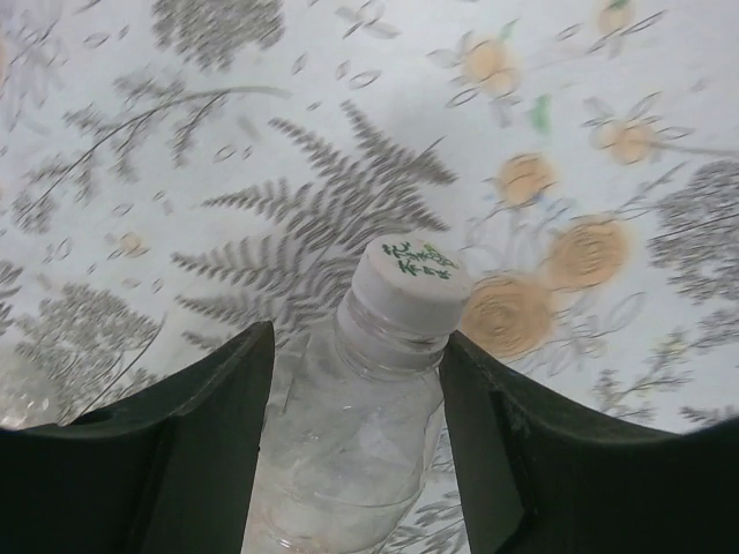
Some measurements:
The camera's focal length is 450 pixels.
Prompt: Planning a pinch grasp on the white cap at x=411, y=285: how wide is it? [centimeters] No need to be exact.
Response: Around 3cm.

